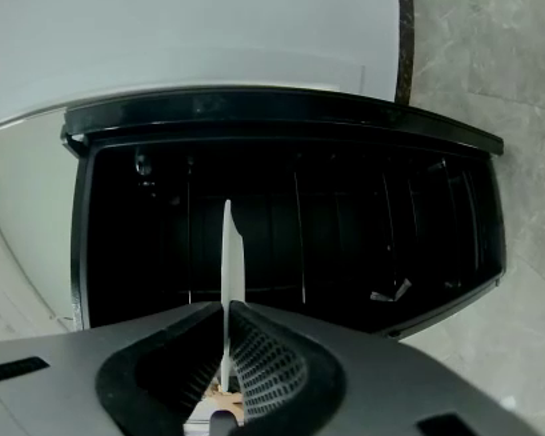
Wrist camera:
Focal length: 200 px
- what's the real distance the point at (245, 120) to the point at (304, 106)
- 90 mm
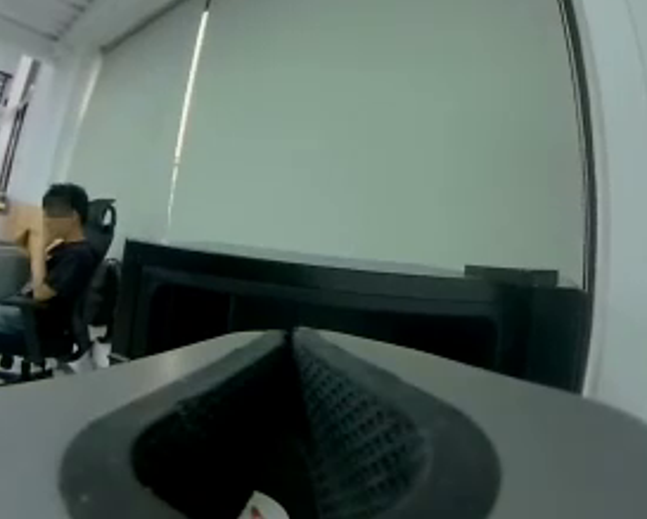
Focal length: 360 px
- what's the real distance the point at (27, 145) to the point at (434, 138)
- 3924 mm
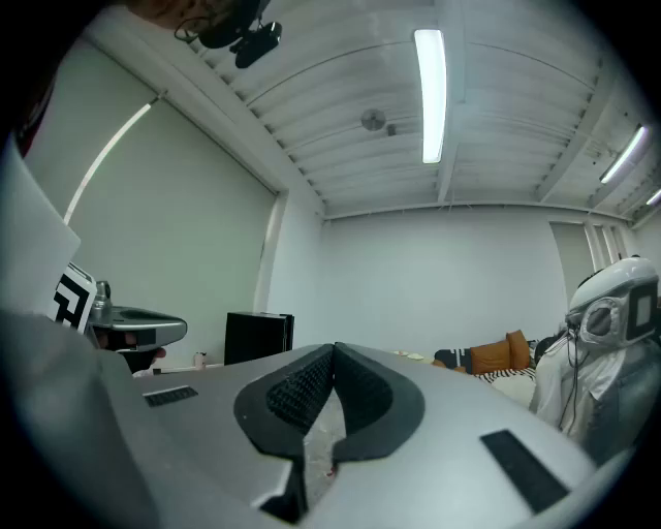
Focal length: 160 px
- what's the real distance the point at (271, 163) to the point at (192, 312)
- 1769 mm
